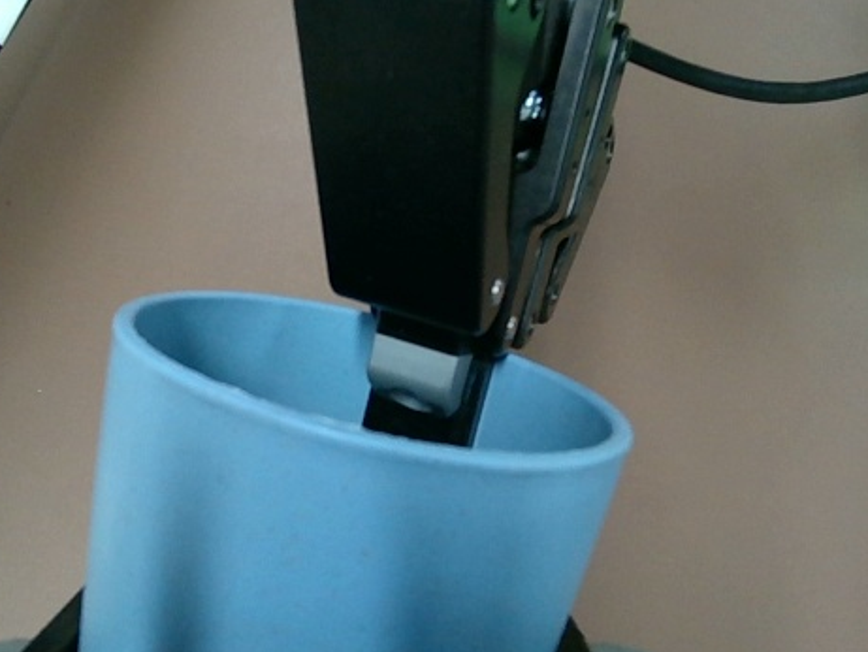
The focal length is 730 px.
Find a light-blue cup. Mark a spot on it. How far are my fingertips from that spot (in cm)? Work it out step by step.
Where the fingertips would meet: at (323, 582), depth ≈ 16.4 cm
Light-blue cup: at (311, 579), depth ≈ 8.1 cm
Forward = object depth - fingertip depth = 8.1 - 16.4 = -8.3 cm
Right of the fingertips ≈ 0.4 cm
Down from the fingertips ≈ -3.2 cm
Distance = sqrt(forward^2 + right^2 + down^2) = sqrt((-8.3)^2 + 0.4^2 + (-3.2)^2) = 8.9 cm
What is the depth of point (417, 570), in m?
0.082
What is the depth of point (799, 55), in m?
0.753
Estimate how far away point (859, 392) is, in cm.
60.4
